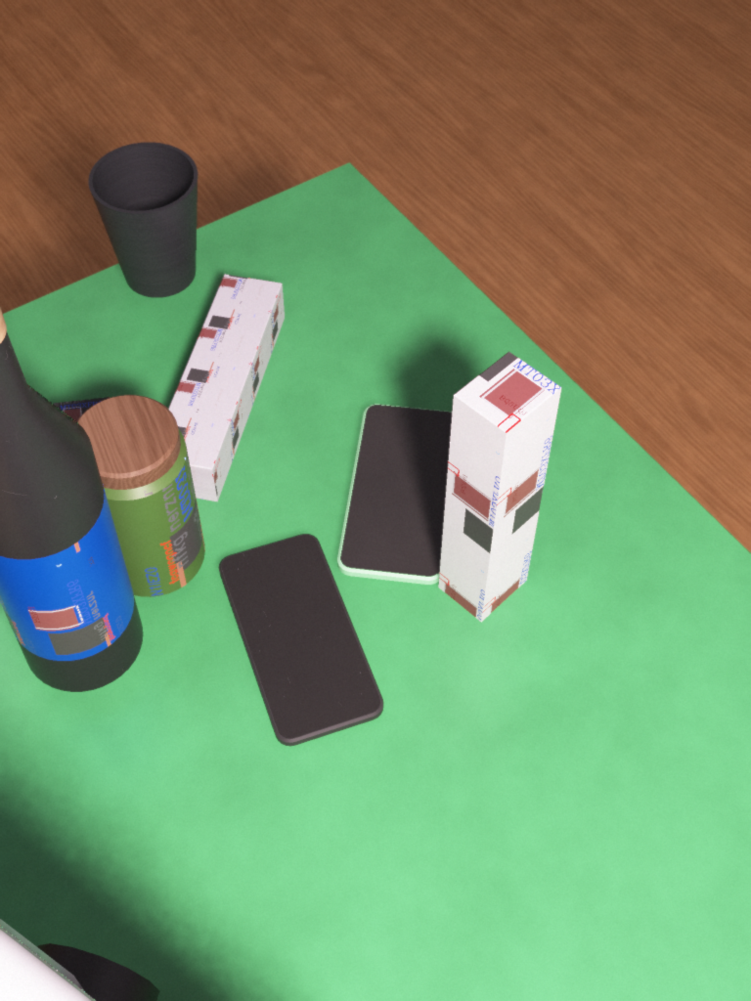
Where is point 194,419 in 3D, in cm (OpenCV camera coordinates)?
(-12.5, -5.6, 88.7)

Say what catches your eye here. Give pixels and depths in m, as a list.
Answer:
- box (495, 482): 0.717 m

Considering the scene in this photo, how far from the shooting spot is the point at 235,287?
37.92 inches

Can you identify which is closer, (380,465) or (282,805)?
(282,805)

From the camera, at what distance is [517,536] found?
0.788 meters

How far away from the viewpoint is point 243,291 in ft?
3.152

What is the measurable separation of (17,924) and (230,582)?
0.246 metres

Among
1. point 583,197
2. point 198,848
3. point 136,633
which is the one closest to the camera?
point 198,848

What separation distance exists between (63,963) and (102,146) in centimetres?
220.9

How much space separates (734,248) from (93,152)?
1.252 metres

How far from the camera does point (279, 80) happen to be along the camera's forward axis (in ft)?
8.760

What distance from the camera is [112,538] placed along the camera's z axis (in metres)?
0.731

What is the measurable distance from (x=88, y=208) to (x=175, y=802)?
73.82 inches

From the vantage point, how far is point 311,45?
2.743 meters

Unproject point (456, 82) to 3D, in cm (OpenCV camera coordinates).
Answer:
(16.8, -87.0, 266.8)

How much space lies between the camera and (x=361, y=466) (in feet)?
2.955

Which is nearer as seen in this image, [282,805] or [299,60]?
[282,805]

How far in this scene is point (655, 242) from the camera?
2.382 m
